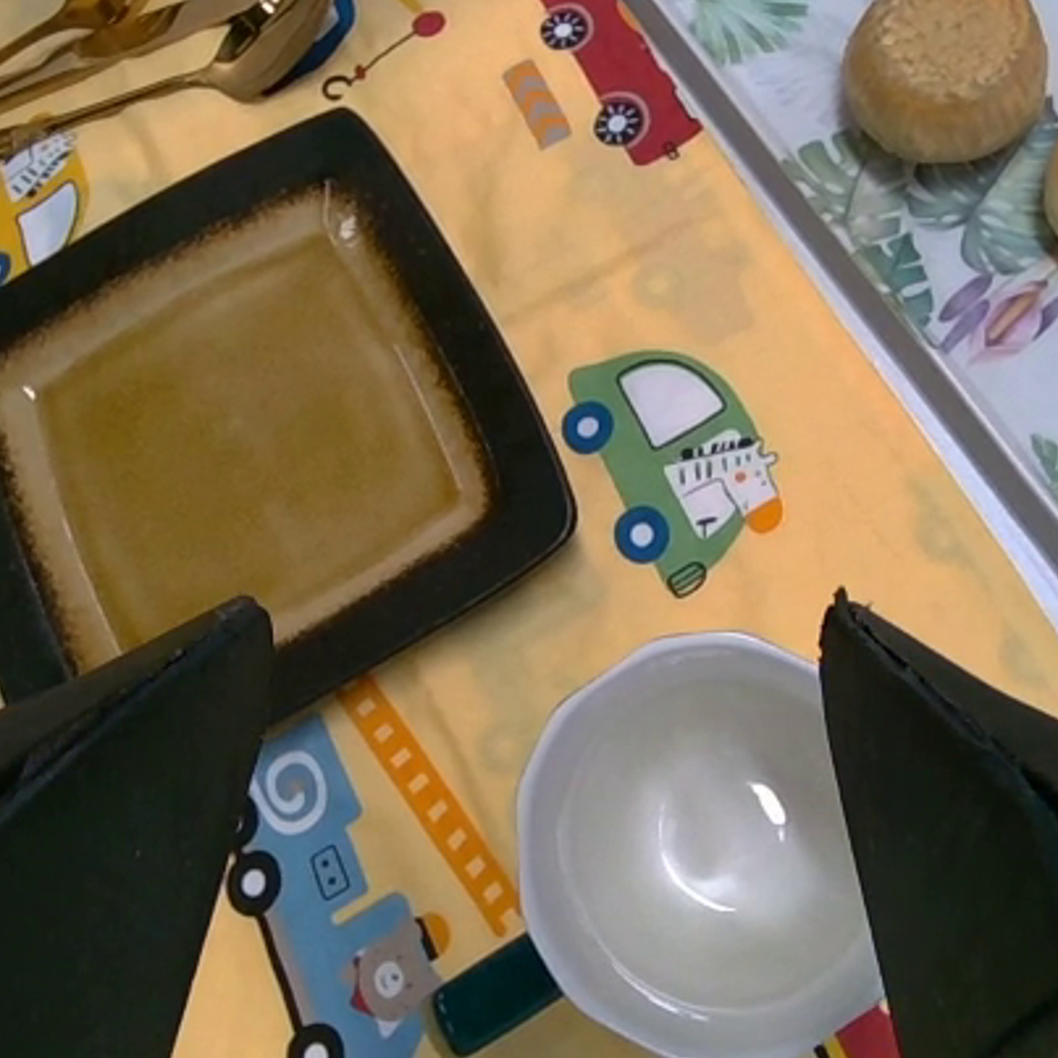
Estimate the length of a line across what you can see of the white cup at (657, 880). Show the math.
Physical size: about 7.9 cm
Edges: (657, 641), (657, 1051)
Size in the image = 1051 - 641 = 410 px
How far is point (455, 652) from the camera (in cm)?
33.7
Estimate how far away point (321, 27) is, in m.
0.42
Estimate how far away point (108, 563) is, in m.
0.36
